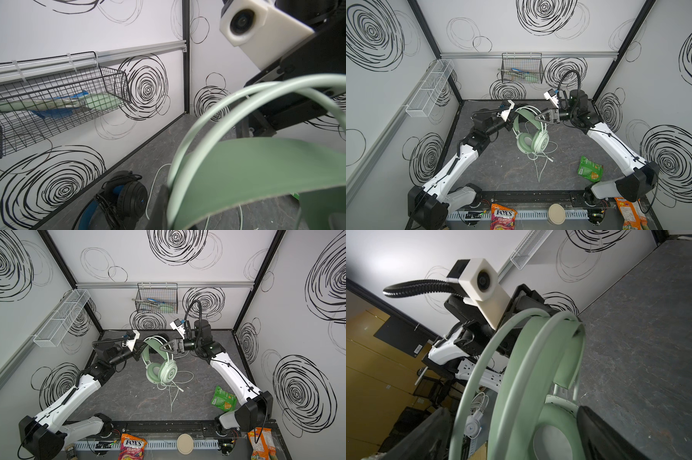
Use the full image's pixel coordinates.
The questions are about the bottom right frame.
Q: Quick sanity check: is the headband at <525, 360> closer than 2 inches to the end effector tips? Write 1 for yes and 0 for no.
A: 1
